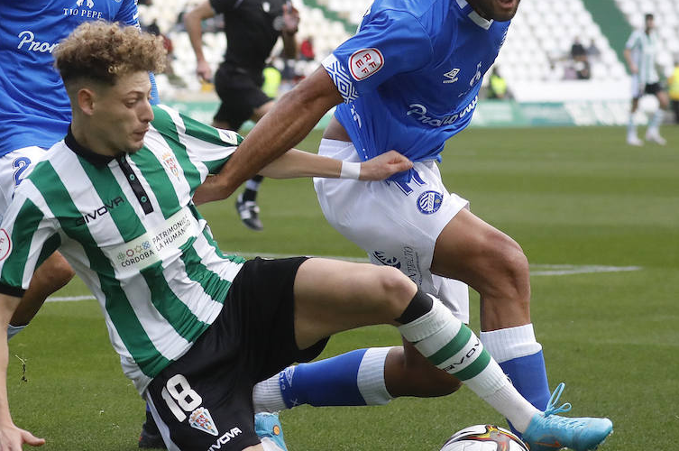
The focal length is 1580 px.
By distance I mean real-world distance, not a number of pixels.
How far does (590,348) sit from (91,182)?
370cm

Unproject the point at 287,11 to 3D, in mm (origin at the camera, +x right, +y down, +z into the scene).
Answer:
(-467, -1916, 14083)

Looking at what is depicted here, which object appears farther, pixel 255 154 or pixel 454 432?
pixel 454 432

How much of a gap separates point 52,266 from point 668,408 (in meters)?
2.39

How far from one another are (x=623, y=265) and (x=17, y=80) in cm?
613

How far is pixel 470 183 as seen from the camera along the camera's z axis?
59.9 ft

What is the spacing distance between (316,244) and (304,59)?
992 inches

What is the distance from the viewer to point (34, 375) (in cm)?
671

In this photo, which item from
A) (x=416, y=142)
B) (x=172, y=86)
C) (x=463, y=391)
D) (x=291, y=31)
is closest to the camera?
(x=416, y=142)

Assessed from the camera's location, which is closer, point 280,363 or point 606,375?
point 280,363

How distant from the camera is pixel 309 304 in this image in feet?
15.0

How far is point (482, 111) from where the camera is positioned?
35615 mm

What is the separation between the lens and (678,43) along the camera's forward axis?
1722 inches

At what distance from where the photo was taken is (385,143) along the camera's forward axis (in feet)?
17.6

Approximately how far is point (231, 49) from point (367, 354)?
910 cm

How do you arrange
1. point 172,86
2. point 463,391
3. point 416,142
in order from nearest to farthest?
1. point 416,142
2. point 463,391
3. point 172,86

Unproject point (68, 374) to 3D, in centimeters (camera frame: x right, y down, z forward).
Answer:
(-116, 64, 677)

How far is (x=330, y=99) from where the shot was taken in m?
4.90

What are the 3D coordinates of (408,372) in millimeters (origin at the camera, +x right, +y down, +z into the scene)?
(224, 476, 5144)

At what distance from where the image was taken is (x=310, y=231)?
520 inches

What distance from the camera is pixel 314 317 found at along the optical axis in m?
4.59

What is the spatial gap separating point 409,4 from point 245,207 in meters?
8.53
